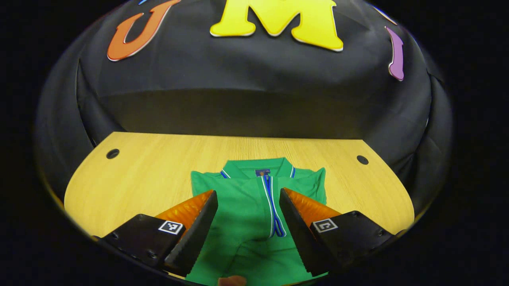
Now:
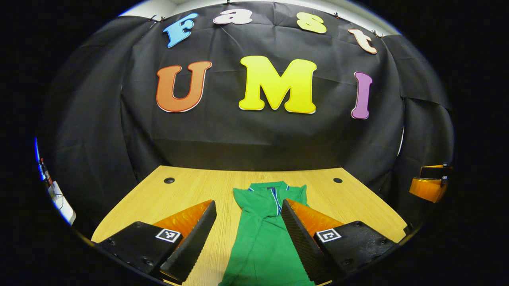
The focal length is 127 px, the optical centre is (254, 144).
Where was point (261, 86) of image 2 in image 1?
[249, 7]
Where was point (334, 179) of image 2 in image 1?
[358, 158]
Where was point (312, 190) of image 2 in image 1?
[332, 177]
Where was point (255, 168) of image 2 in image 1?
[237, 131]
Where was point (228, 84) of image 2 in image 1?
[197, 11]
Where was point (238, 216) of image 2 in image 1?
hidden
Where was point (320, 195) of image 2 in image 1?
[343, 187]
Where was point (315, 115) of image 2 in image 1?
[342, 56]
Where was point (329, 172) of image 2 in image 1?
[350, 145]
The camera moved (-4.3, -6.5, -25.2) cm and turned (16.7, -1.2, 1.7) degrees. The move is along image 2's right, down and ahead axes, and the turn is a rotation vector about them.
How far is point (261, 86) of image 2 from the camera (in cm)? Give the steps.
Same point in image 1: (249, 7)
Lens distortion: too large to triangulate
Depth by eye ≈ 46.1 cm
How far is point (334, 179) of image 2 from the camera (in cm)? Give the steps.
Same point in image 1: (358, 158)
Lens distortion: too large to triangulate
Depth by eye ≈ 55.5 cm
